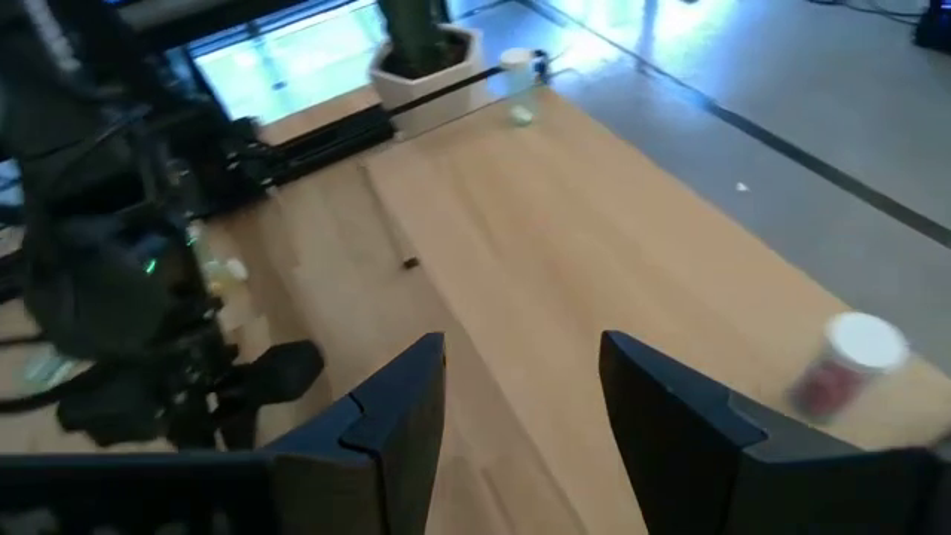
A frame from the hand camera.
From the camera's viewpoint, would 'go left of the greenish bottle located at x=519, y=80' be a good hint for finding the pink-red bottle located at x=843, y=364?
(a) yes (b) no
(b) no

Towing the pink-red bottle located at x=843, y=364 and the greenish bottle located at x=519, y=80 away from the lens together, is the greenish bottle located at x=519, y=80 the trailing one?
(a) no (b) yes
(a) no

If the image is split into two equal columns numbered 0 and 1 from the left, which holds the pink-red bottle located at x=843, y=364, column 0 or column 1?
(a) column 1 (b) column 0
(a) column 1

